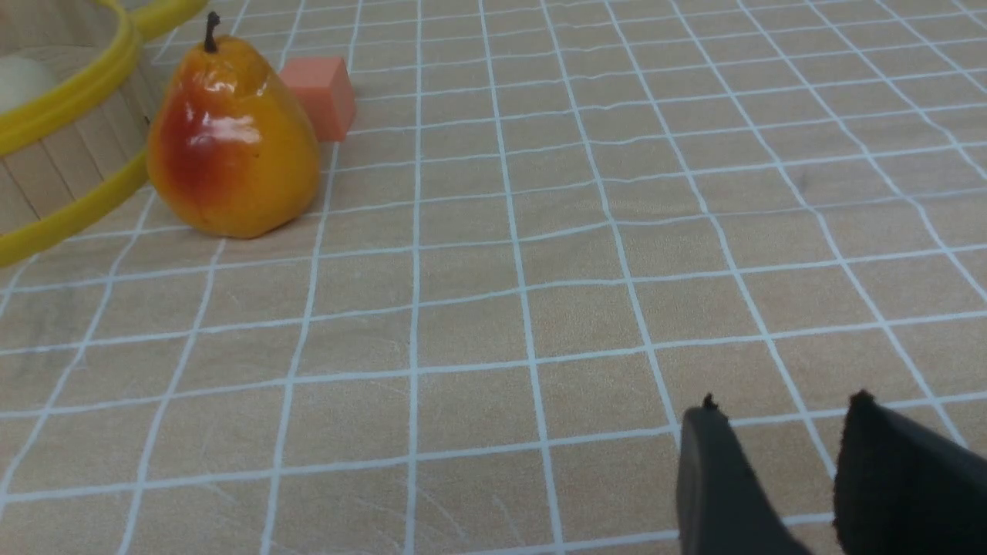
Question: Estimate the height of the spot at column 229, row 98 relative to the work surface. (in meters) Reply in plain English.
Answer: Measured up from the work surface, the spot at column 229, row 98 is at 0.074 m.

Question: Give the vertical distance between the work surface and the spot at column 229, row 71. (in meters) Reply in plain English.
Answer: Measured up from the work surface, the spot at column 229, row 71 is at 0.083 m.

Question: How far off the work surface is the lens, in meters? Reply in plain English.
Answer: The lens's height over the work surface is 0.215 m.

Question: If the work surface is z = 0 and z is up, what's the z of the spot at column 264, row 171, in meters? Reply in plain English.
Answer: Measured up from the work surface, the spot at column 264, row 171 is at 0.040 m.

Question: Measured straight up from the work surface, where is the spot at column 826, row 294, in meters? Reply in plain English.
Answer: Measured up from the work surface, the spot at column 826, row 294 is at 0.000 m.

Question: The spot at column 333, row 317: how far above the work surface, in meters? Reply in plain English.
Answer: The spot at column 333, row 317 is 0.000 m above the work surface.

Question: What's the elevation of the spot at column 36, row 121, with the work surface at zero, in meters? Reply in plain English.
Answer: The spot at column 36, row 121 is 0.067 m above the work surface.

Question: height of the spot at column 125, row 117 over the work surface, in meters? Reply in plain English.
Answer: Relative to the work surface, the height of the spot at column 125, row 117 is 0.042 m.

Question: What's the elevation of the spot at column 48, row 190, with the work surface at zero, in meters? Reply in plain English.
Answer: The spot at column 48, row 190 is 0.030 m above the work surface.

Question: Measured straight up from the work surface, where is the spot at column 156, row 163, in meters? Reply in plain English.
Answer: Relative to the work surface, the height of the spot at column 156, row 163 is 0.048 m.

